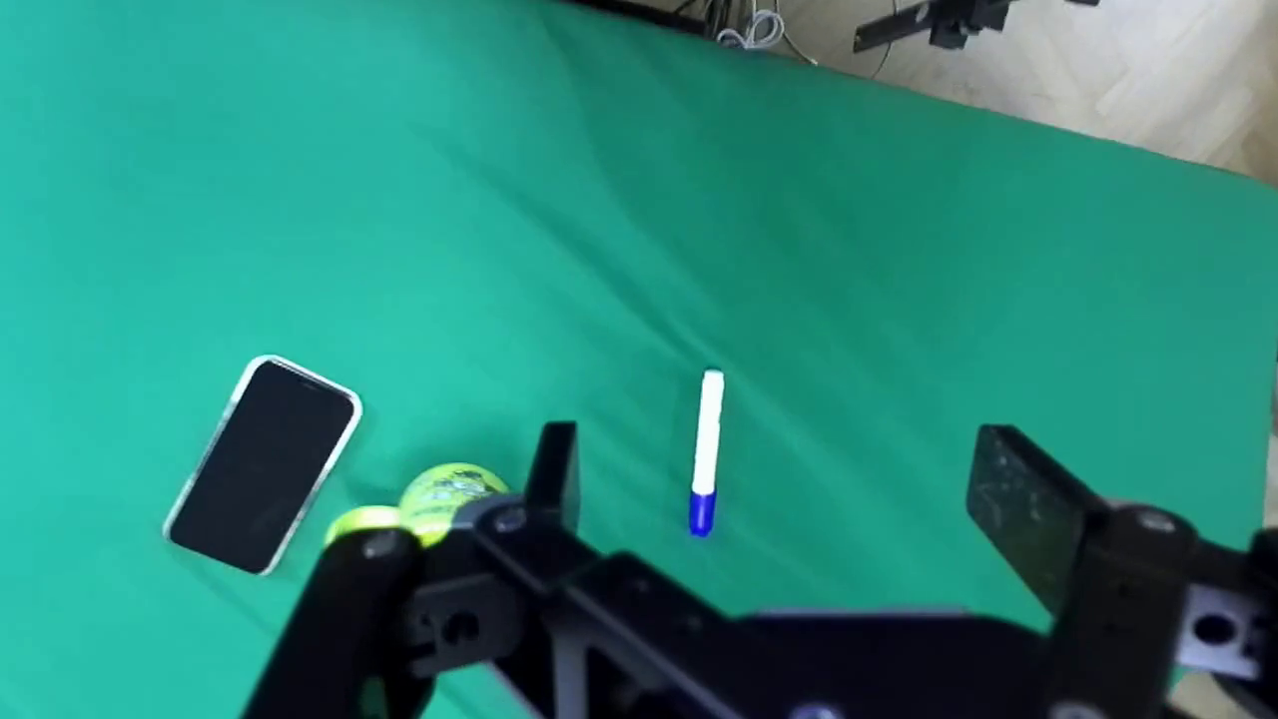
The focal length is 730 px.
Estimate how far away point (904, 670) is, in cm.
8.6
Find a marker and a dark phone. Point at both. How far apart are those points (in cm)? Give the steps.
Marker: at (712, 380), depth ≈ 53.8 cm
Dark phone: at (277, 445), depth ≈ 49.5 cm
Difference across the image ≈ 30.1 cm
Depth difference = 53.8 − 49.5 = 4.3 cm
Straight-line distance = √(difference across the image² + depth difference²) = √(30.1² + 4.3²) = 30.4 cm
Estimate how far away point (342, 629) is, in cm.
9.0
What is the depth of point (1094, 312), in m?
0.594
